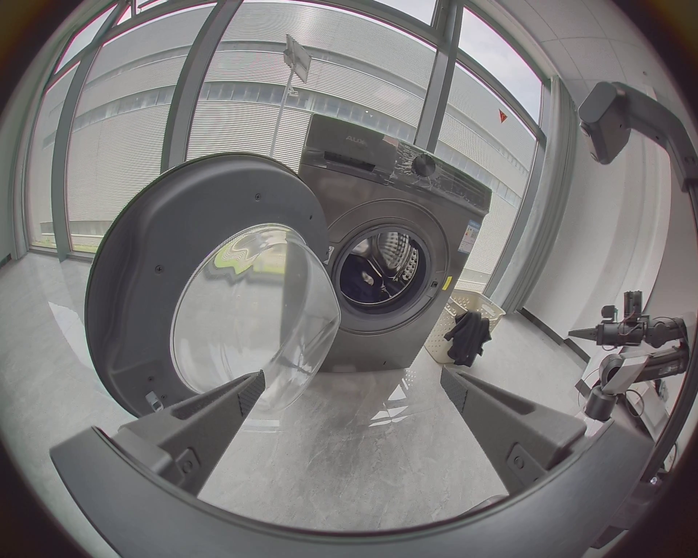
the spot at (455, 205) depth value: 48 centimeters
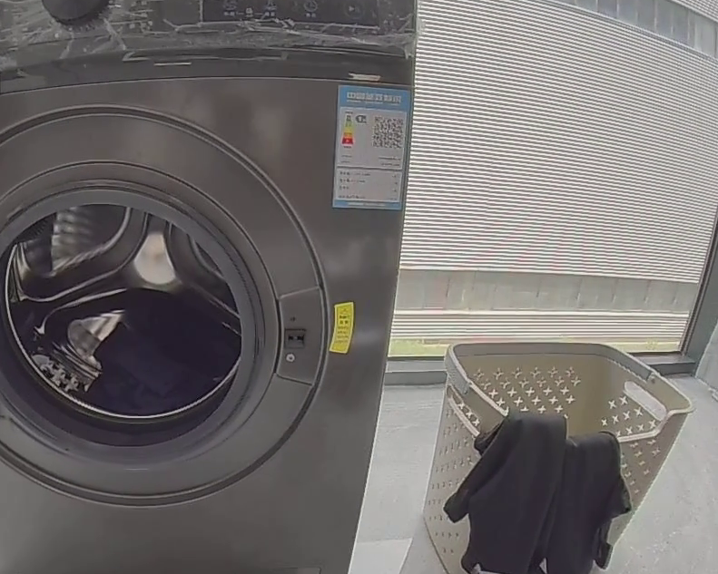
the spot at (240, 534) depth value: 54 centimeters
